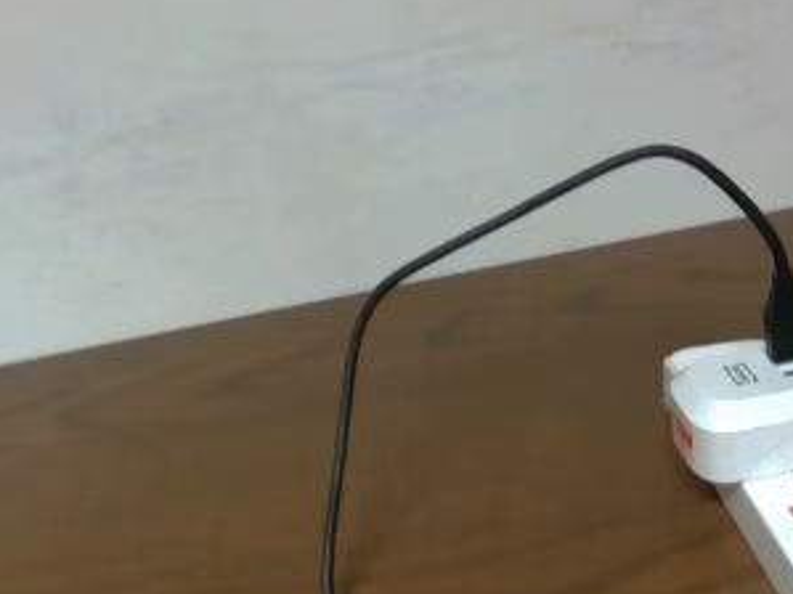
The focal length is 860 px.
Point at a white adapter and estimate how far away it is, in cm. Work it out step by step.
Pixel: (767, 415)
Edge pixels: (758, 343), (783, 470)
Size in pixels = sqrt((783 - 758)**2 + (470 - 343)**2) = 129 px
Physical size ~ 5.1 cm
Distance from the camera = focal length * physical size / size in pixels = 860 * 5.1 / 129 = 34.0 cm
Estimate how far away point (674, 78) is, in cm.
54.3
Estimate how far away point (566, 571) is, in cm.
34.0
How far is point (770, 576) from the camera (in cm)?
31.3
